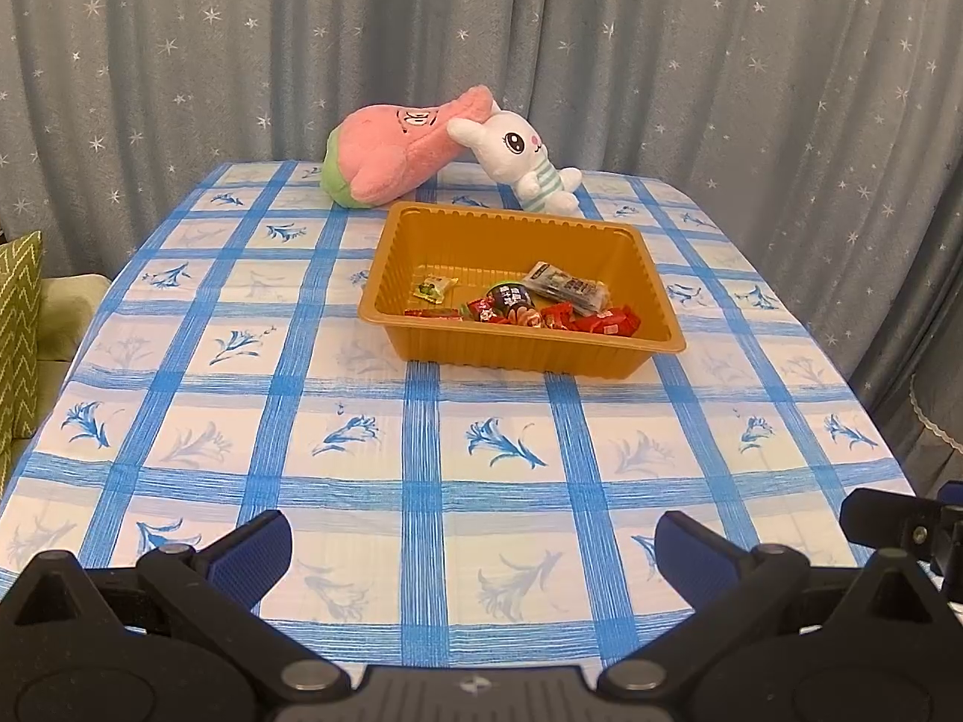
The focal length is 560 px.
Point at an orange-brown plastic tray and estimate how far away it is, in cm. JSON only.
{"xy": [474, 246], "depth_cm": 58.8}
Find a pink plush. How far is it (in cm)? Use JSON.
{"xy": [383, 148], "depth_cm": 63.4}
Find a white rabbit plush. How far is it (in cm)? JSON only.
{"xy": [507, 145], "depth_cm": 63.4}
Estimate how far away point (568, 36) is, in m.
0.77
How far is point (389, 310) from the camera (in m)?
0.48
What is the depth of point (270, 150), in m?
0.85
